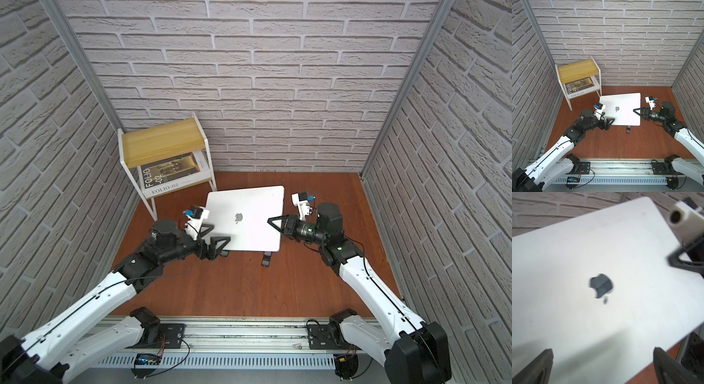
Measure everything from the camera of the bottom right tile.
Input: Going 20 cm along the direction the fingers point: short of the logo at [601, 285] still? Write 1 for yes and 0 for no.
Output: 0
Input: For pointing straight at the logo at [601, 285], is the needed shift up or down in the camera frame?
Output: up
